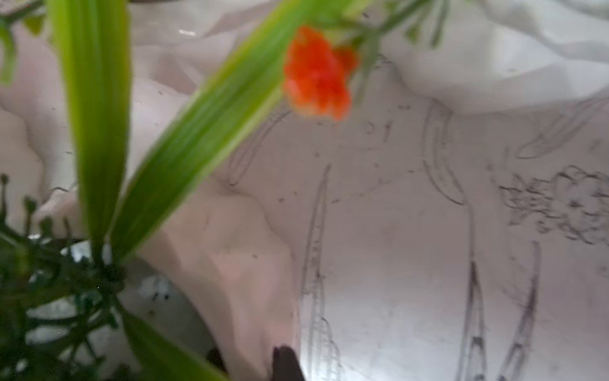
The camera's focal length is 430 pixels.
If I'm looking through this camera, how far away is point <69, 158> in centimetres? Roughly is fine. 17
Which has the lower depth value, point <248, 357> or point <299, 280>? point <248, 357>
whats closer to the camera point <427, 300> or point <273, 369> point <273, 369>
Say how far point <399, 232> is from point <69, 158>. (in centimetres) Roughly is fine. 14
